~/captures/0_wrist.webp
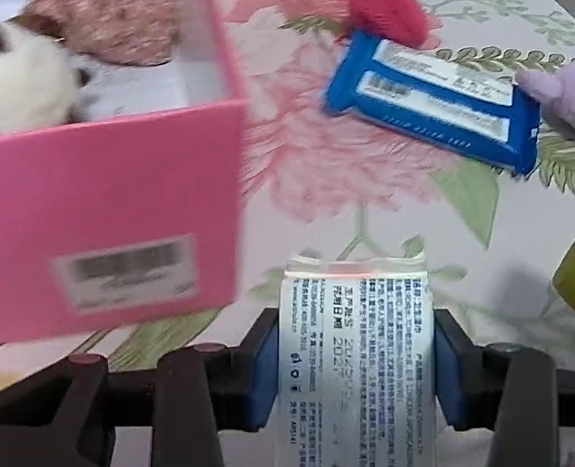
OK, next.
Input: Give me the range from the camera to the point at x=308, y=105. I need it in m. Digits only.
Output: 0.329
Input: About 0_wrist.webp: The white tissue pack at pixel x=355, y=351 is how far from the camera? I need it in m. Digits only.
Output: 0.139
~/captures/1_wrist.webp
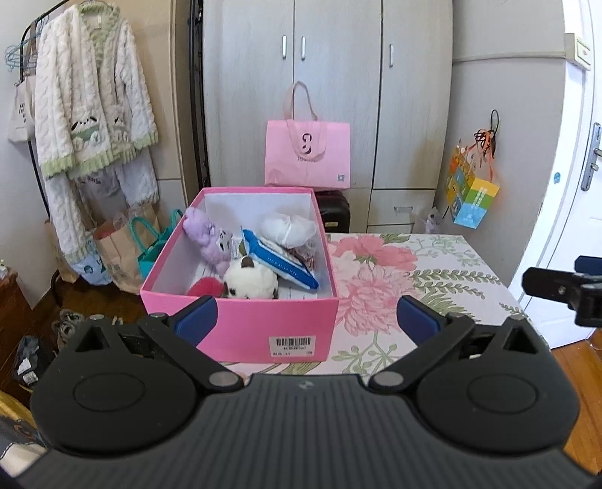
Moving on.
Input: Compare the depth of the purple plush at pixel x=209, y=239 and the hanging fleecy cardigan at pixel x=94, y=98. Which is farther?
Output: hanging fleecy cardigan
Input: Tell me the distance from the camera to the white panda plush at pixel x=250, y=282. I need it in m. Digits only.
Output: 0.350
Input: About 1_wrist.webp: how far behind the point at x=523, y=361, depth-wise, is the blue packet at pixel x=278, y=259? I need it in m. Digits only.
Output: 0.326
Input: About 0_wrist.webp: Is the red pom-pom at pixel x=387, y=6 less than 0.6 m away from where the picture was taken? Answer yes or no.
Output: yes
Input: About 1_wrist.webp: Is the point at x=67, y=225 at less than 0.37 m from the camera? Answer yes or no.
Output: no
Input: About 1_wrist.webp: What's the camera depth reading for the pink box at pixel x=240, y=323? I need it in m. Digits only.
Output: 0.265
